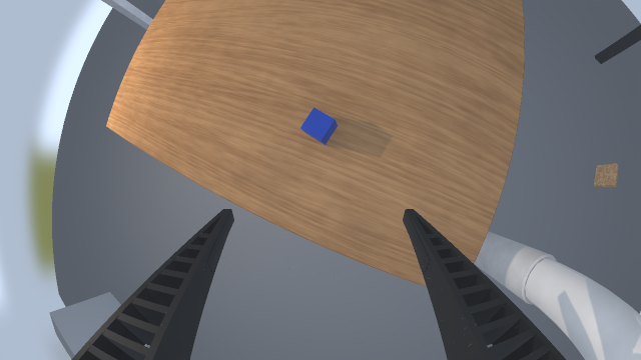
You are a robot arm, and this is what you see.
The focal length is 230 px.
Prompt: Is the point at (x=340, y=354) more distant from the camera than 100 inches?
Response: no

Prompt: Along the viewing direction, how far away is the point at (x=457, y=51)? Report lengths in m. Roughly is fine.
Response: Relative to the camera, the point at (x=457, y=51) sits at a depth of 0.29 metres.

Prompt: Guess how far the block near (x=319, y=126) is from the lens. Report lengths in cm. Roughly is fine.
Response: From the viewpoint of this photo, the block near (x=319, y=126) is 30 centimetres away.

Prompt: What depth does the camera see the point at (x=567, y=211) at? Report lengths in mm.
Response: Along the camera's viewing axis, the point at (x=567, y=211) is 958 millimetres out.

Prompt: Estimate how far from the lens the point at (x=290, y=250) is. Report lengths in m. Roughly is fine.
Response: From the viewpoint of this photo, the point at (x=290, y=250) is 1.30 metres away.

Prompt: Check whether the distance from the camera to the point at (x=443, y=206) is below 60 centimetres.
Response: yes

